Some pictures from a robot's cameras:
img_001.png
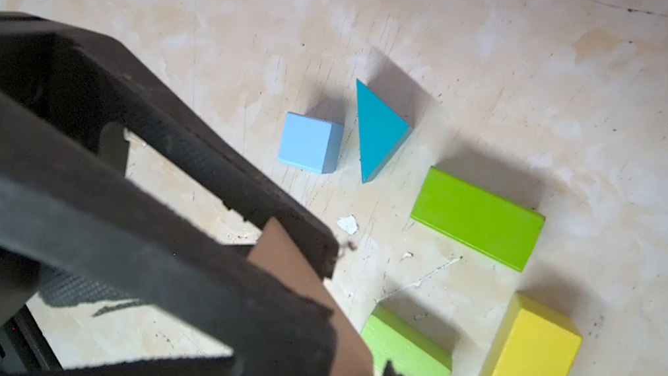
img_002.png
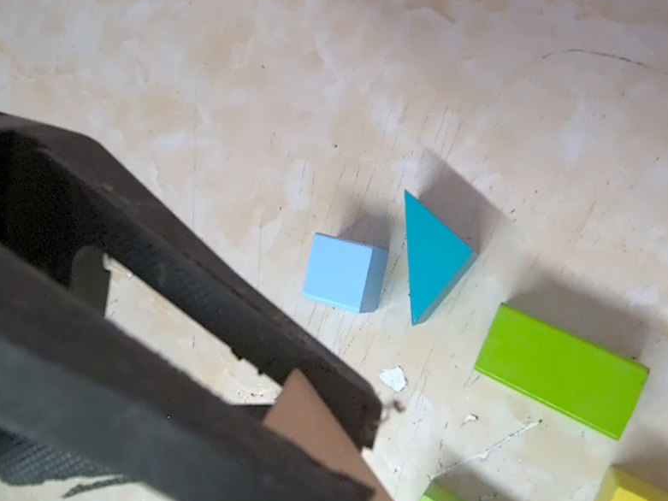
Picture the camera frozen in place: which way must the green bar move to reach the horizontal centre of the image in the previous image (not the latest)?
left
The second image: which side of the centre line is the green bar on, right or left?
right
